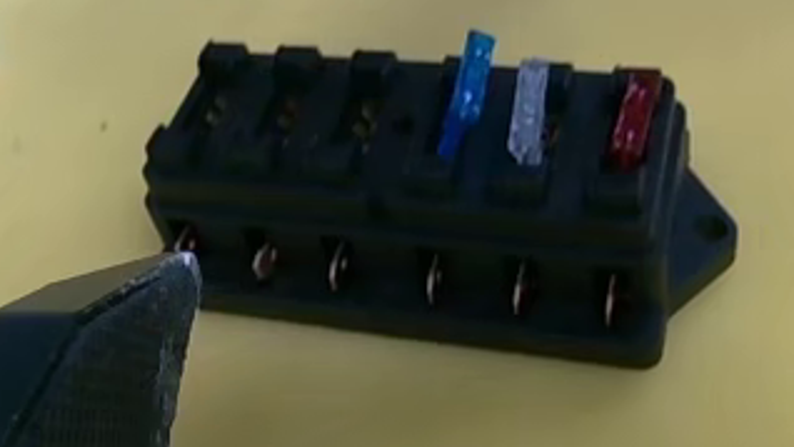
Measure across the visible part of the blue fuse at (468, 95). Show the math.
Physical span: about 2.1 cm
Endpoints: (451, 156), (486, 34)
Span in pixels = sqrt((486 - 451)^2 + (156 - 34)^2) = 127 px
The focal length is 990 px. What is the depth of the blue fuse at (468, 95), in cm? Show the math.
Depth = focal length * physical span / span in pixels = 990 * 2.1 / 127 = 16.4 cm
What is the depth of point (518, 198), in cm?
14.5
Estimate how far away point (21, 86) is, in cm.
22.4
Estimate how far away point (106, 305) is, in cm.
7.9
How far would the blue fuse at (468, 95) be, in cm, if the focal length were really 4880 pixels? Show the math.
Depth = focal length * physical span / span in pixels = 4880 * 2.1 / 127 = 80.7 cm
